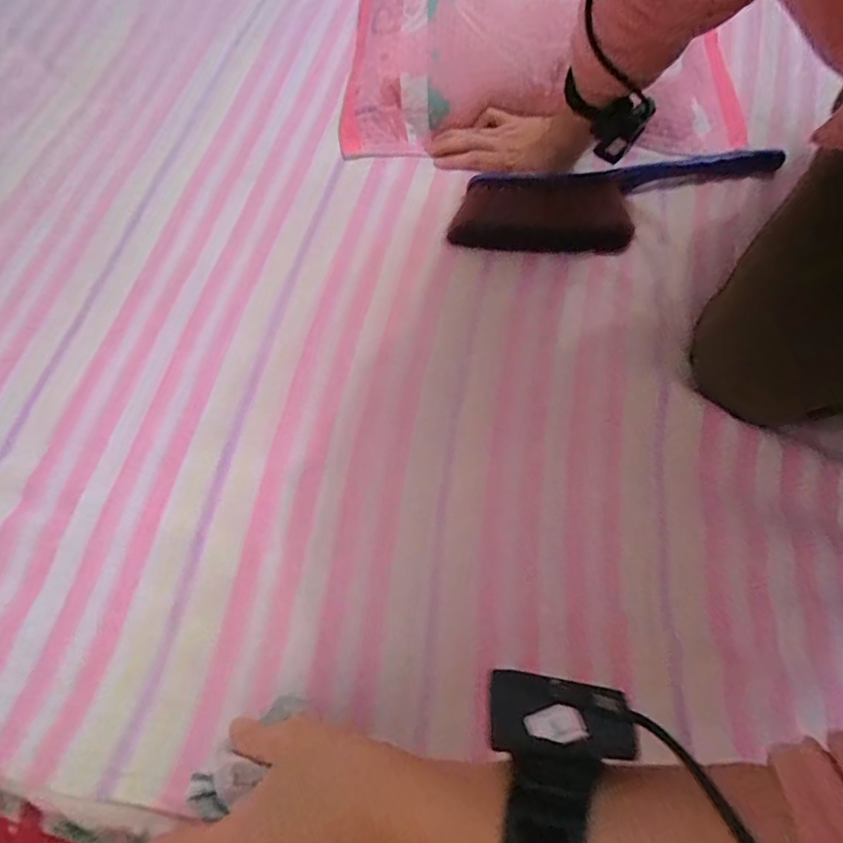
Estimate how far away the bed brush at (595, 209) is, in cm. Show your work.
Edges: (463, 196), (782, 166)
Physical span across the line of sight ≈ 35.4 cm
Span in the image = √((782 - 463)² + (196 - 166)²) = 320 px
Focal length ≈ 510 px
Distance = focal length · physical span / span in the image = 510 · 35.4 / 320 = 56.4 cm
